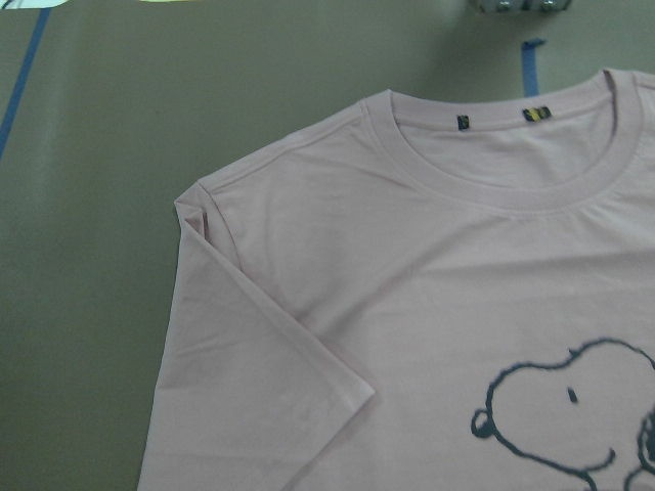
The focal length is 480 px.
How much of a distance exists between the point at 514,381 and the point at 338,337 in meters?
0.106

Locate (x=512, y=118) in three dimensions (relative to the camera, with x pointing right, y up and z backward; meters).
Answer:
(0.132, 0.094, -0.342)

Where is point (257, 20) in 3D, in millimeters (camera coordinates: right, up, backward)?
(-58, 186, -389)

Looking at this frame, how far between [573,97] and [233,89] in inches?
9.93

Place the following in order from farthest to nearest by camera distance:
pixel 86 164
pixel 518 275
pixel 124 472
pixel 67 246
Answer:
pixel 86 164 > pixel 67 246 > pixel 518 275 > pixel 124 472

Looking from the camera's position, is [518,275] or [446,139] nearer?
[518,275]

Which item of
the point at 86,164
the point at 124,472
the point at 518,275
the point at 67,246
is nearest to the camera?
the point at 124,472

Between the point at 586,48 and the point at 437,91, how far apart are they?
0.395ft

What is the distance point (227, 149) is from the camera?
347 mm

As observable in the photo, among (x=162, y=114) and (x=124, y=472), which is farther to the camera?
(x=162, y=114)

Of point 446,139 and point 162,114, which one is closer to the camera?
point 446,139

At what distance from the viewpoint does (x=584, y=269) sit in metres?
0.301

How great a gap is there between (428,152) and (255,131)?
0.416 feet

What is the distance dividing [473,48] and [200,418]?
328 millimetres

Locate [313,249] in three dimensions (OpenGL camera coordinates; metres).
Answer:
(-0.009, 0.000, -0.315)

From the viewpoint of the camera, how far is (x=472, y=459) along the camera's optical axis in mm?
265

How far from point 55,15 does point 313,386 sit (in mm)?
380

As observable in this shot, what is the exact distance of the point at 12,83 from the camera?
0.382m

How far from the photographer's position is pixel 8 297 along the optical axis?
316 millimetres

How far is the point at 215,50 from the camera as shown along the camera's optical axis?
1.250ft

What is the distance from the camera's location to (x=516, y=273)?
302 mm

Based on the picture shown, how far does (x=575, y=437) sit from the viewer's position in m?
0.266

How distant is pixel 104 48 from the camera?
0.389 meters
